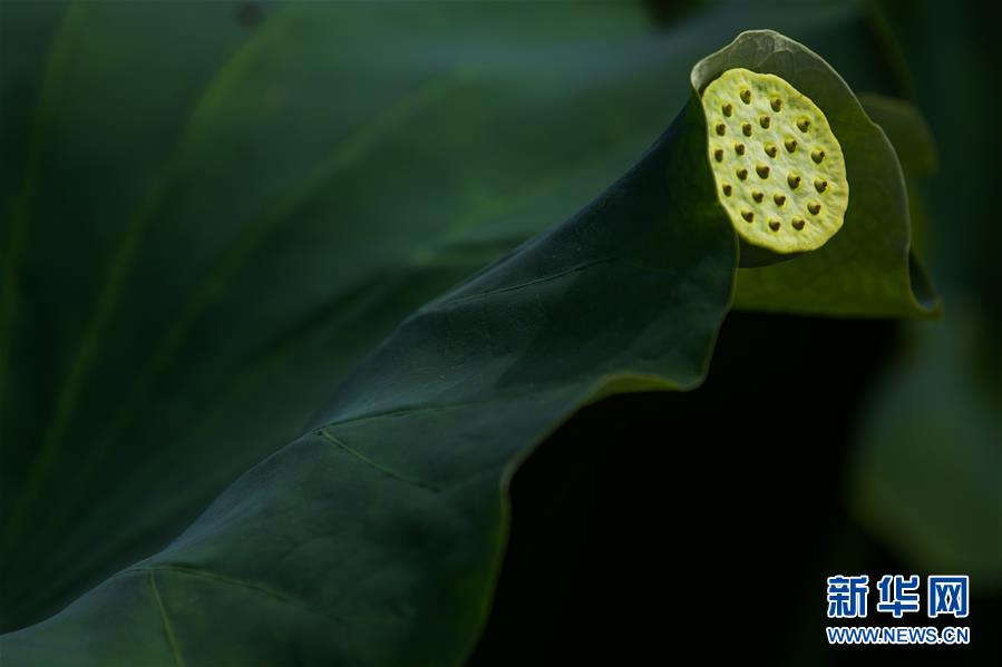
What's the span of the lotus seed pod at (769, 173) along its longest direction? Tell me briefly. 7.5 centimetres or so.
